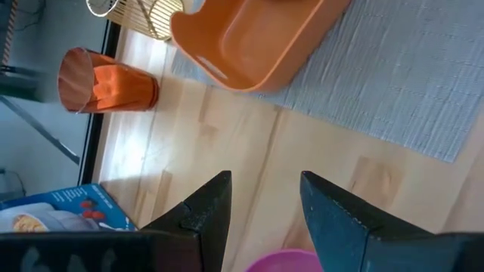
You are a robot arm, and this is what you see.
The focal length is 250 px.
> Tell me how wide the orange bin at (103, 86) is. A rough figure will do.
about 73 millimetres
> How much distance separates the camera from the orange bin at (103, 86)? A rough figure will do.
about 322 millimetres
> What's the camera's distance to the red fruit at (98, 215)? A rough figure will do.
about 417 millimetres
